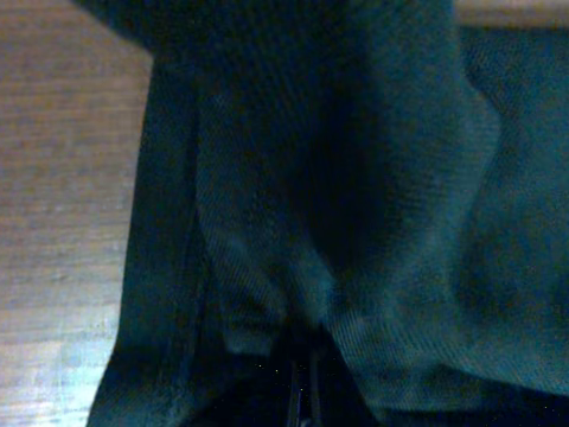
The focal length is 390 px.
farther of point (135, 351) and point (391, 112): point (135, 351)
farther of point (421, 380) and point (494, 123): point (421, 380)
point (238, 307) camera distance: 10 cm
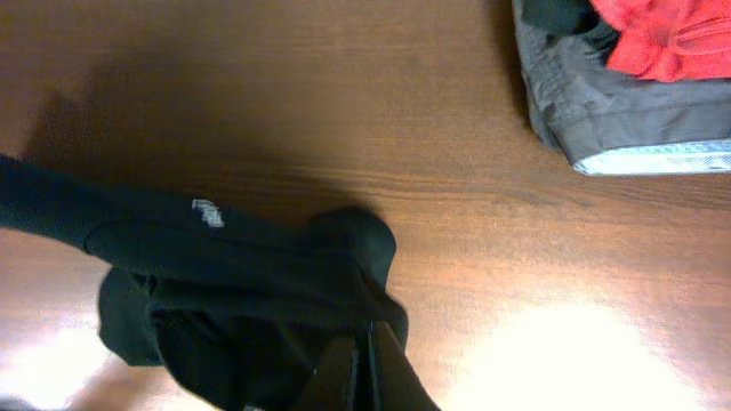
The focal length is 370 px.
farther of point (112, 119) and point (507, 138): point (112, 119)
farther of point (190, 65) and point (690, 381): point (190, 65)
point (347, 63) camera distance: 45 cm
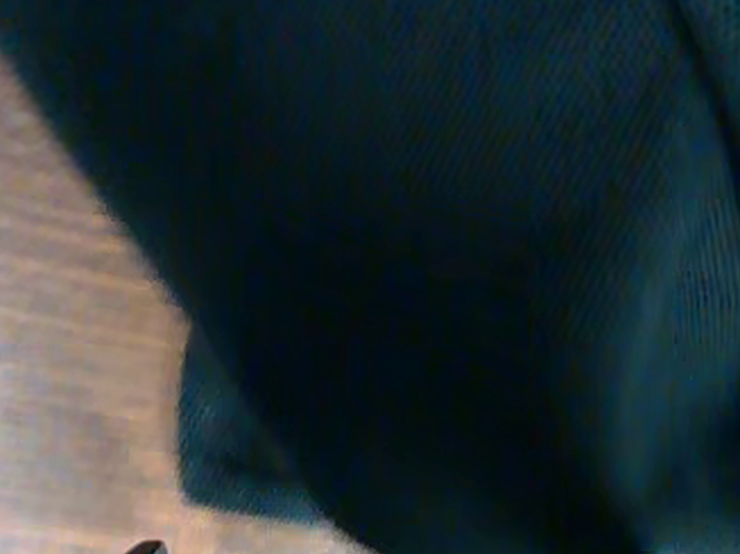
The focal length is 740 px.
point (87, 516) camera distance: 10 cm
